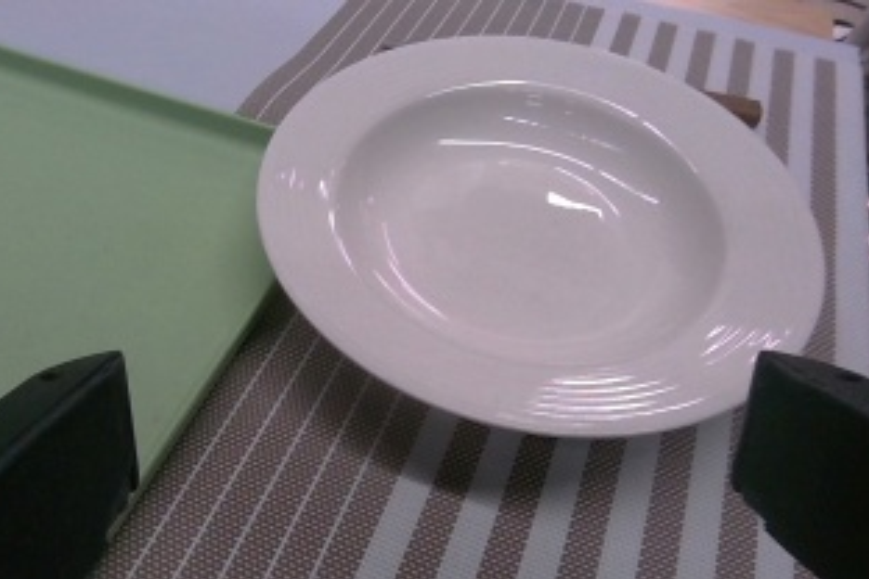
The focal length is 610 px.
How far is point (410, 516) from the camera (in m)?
0.197
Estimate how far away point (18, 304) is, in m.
0.241
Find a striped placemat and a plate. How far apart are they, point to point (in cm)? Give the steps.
Striped placemat: at (360, 530), depth ≈ 19.4 cm
Plate: at (541, 235), depth ≈ 26.1 cm
Gap across the image ≈ 13.0 cm
Depth gap = 26.1 − 19.4 = 6.7 cm
Straight-line distance = √(gap across the image² + depth gap²) = √(13.0² + 6.7²) = 14.6 cm
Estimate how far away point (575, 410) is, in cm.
18.6
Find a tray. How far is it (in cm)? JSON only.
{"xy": [20, 218], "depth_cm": 26.8}
